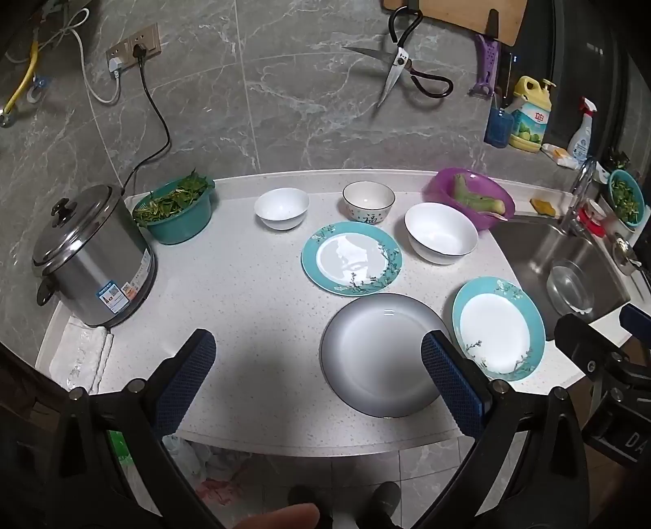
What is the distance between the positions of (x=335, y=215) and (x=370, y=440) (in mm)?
490

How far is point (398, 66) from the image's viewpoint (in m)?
0.39

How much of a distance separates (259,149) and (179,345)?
478 mm

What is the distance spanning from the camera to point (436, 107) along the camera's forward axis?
496 millimetres

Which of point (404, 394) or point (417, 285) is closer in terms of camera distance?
point (404, 394)

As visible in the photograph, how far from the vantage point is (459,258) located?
0.46m

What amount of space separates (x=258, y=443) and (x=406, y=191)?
688 millimetres

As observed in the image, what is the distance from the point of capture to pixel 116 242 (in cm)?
34.0

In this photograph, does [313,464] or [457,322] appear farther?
[313,464]

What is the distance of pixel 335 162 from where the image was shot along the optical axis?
24.15 inches

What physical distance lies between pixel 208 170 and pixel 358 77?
44.2 cm

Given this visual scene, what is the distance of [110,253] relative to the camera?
329mm

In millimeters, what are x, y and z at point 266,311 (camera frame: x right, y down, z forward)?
(-99, 83, 430)

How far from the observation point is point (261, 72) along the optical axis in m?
0.42

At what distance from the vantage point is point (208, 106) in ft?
1.51

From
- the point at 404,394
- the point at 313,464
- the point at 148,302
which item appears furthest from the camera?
the point at 313,464

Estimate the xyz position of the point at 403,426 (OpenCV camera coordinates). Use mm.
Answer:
(114, 230, 289)

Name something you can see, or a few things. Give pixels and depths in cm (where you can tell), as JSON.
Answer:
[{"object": "large white bowl", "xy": [440, 232], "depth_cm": 54.7}, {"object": "grey plate", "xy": [380, 354], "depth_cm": 36.4}, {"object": "steel rice cooker", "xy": [91, 260]}, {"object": "small white bowl", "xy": [281, 208], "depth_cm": 60.1}, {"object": "patterned bowl", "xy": [368, 201], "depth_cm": 61.3}, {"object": "teal-rimmed plate", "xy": [498, 327], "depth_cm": 37.4}]
